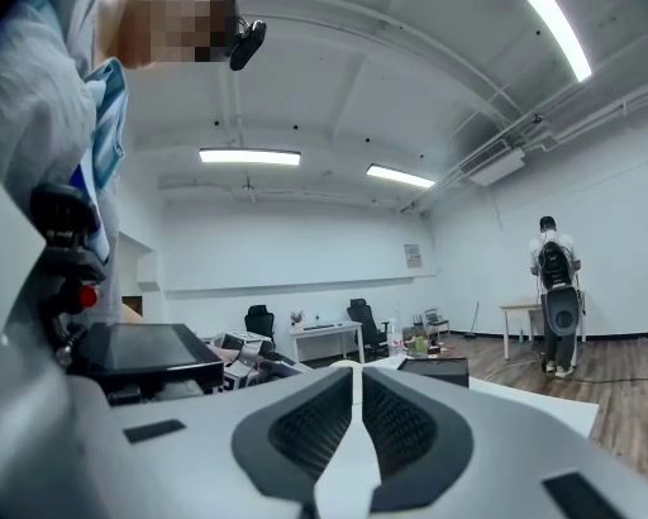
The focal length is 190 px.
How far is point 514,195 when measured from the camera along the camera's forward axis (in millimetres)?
1984

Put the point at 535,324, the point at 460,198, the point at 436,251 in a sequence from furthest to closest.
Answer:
the point at 436,251 → the point at 460,198 → the point at 535,324

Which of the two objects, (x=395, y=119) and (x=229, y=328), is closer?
(x=395, y=119)

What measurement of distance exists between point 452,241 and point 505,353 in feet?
7.618

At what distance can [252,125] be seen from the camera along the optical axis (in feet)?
6.865

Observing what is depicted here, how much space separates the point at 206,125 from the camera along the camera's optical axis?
1969mm

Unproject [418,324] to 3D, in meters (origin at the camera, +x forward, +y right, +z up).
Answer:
(3.228, 1.757, -1.235)

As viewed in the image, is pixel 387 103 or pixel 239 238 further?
pixel 239 238

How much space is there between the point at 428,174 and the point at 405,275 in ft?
6.172

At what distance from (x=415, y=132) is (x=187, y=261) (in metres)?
3.743

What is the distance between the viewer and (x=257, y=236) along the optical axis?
3064 millimetres

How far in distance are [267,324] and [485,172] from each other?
3.872 meters

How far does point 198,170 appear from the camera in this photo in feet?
8.355

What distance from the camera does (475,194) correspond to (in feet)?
8.803

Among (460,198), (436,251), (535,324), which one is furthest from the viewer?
(436,251)

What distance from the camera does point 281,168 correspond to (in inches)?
108.87

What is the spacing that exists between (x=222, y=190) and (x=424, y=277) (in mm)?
3926

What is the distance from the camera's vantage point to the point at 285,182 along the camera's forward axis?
9.560ft

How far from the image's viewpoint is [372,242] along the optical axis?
344.6 centimetres

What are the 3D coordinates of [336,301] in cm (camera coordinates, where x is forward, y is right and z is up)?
(313.9, 19.1, -70.1)

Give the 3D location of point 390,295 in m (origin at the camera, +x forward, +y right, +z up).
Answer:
(3.340, 1.208, -0.660)

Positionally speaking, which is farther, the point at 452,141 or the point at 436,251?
the point at 436,251

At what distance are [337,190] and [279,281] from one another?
1.712 meters
